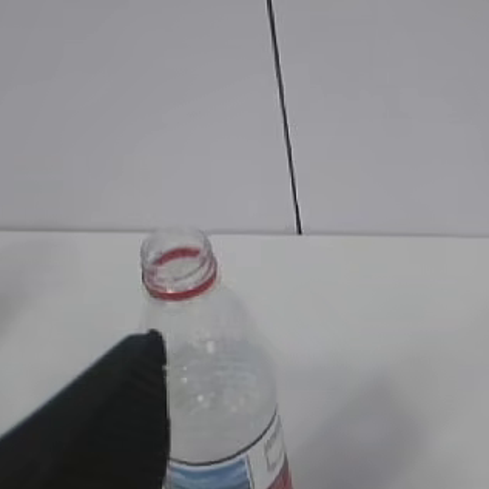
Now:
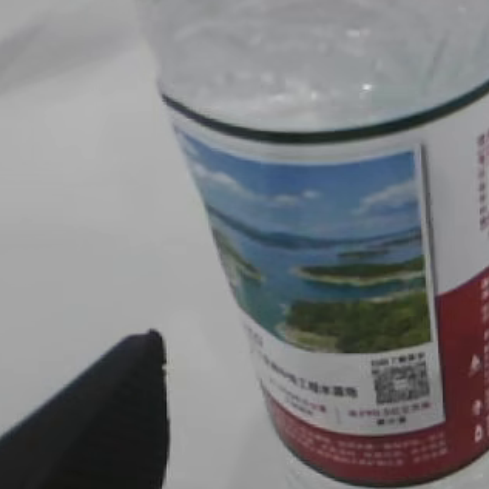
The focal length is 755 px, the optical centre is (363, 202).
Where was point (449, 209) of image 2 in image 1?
[257, 470]
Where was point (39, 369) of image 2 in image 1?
out of view
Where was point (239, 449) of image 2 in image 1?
out of view
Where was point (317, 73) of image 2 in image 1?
[212, 444]
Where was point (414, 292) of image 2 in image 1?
out of view
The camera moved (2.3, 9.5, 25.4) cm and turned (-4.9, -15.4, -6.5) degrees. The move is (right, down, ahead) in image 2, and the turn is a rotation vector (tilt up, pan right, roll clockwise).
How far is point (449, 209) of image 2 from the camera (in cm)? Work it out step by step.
Same point in image 1: (257, 470)
Lens distortion: small
Without the rotation = (257, 470) rotated by (4.9, 15.4, 6.5) degrees = (436, 396)
Disparity in y = 396 - 209 = 187 px
Pixels from centre = 396 - 202 = 194 px
Depth = (focal length × move down - pixels from centre × move ahead) / disparity = (755 × 9.5 - 194 × 25.4) / 187 = (7172.5 - 4927.6) / 187 = 2244.9 / 187 = 12.0 cm
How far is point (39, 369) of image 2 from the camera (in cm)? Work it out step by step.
Same point in image 1: out of view, so can't triangulate
Estimated depth ≈ 24.9 cm
